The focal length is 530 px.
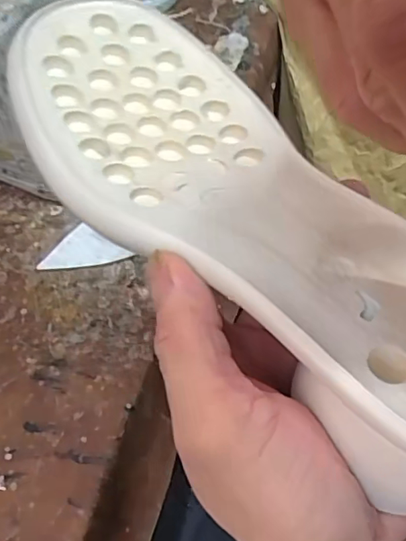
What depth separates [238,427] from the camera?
13.4 cm

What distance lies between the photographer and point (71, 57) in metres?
0.25

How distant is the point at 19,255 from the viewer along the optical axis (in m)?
0.42

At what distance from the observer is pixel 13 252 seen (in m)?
0.43

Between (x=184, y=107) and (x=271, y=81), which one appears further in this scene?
(x=271, y=81)

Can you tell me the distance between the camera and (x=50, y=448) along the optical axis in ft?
1.12

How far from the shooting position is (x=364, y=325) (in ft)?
0.47

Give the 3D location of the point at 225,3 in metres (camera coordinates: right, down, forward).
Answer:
(0.026, -0.237, 0.552)

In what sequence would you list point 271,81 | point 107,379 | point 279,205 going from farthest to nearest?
point 271,81
point 107,379
point 279,205

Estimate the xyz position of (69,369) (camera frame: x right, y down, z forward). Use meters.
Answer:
(-0.091, 0.072, 0.370)

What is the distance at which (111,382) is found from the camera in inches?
14.21

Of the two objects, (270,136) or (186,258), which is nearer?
(186,258)

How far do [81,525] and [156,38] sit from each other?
0.27 metres

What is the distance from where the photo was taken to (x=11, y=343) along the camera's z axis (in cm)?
38.5

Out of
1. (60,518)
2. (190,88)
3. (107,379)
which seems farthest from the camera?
(107,379)

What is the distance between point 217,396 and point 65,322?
0.27 metres

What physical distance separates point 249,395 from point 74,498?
23.0 centimetres

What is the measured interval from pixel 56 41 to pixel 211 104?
6.9 centimetres

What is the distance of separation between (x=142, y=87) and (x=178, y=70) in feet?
0.06

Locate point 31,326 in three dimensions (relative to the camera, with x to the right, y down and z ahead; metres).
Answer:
(-0.121, 0.045, 0.391)

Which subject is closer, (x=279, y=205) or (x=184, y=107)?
(x=279, y=205)

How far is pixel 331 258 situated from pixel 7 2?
30.9 cm

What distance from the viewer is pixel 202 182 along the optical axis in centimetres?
21.1
